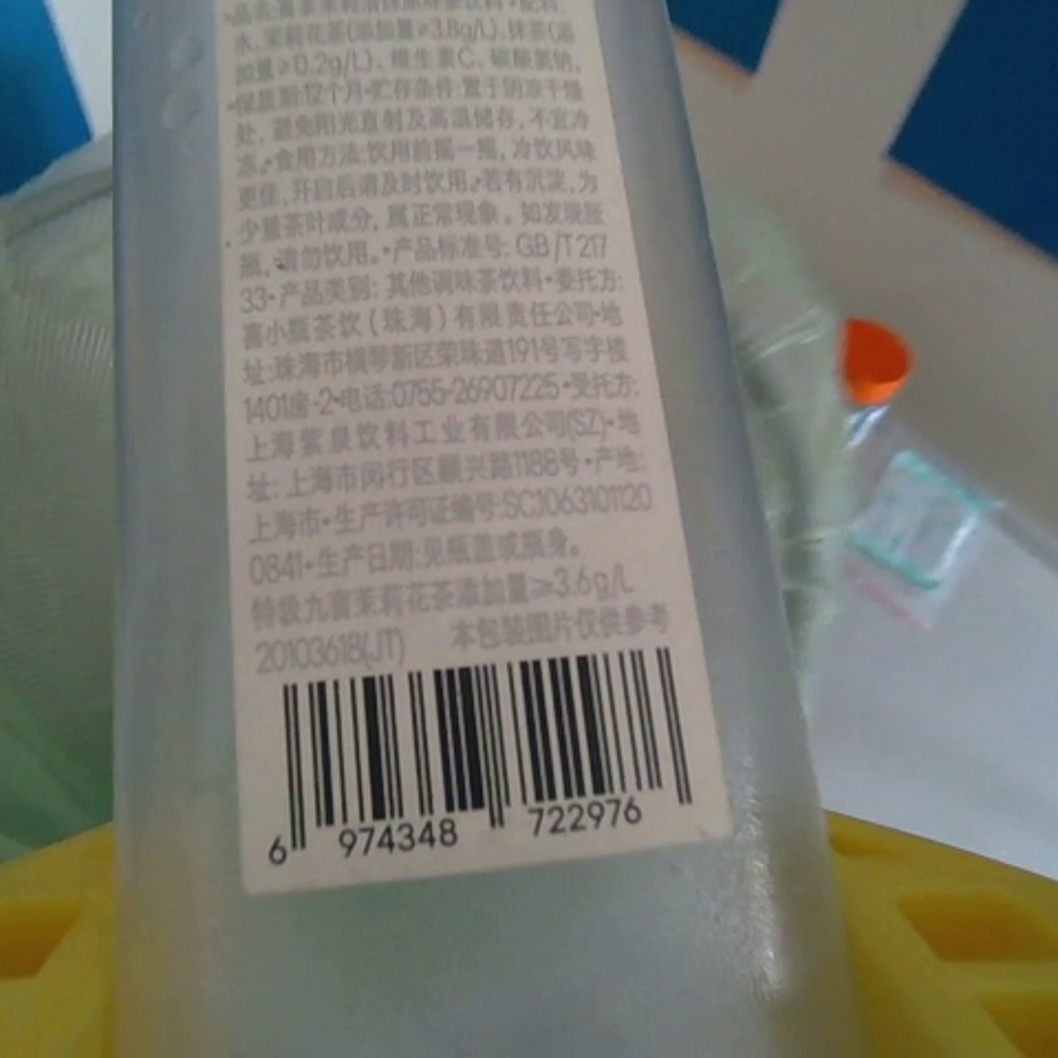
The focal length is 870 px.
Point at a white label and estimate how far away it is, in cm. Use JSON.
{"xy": [470, 671], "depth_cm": 6.3}
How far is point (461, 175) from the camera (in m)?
0.076
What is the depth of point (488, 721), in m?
0.062
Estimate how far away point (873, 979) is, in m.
0.062
